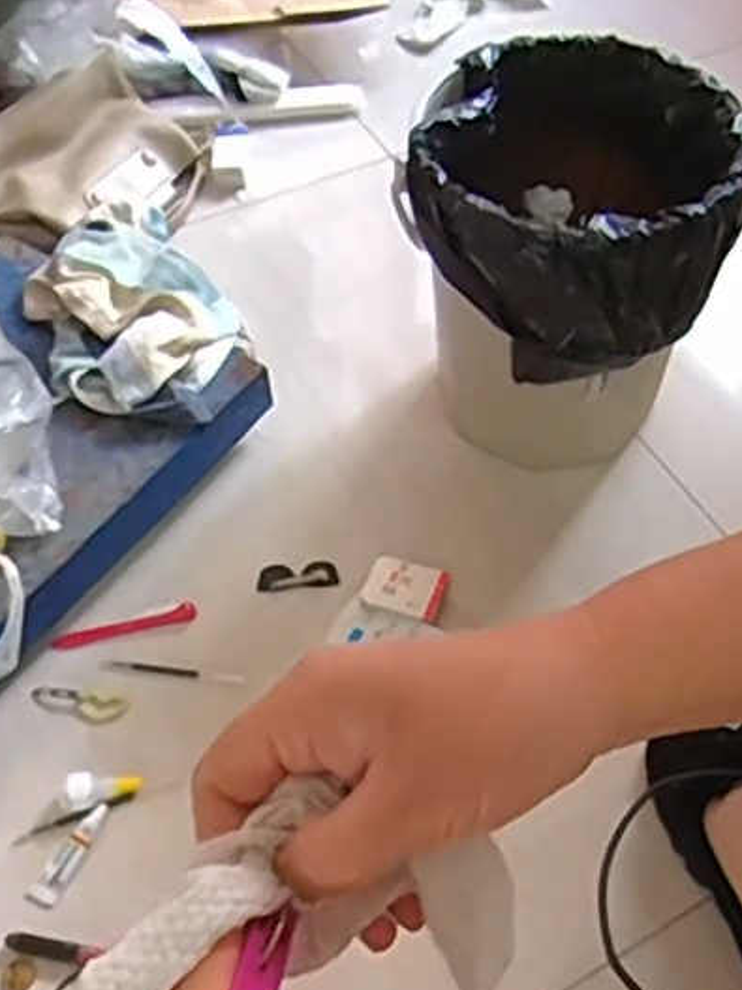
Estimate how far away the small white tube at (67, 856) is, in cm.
70.5
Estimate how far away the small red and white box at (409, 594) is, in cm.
82.8
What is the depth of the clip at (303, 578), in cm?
84.3
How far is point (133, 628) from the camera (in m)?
0.810
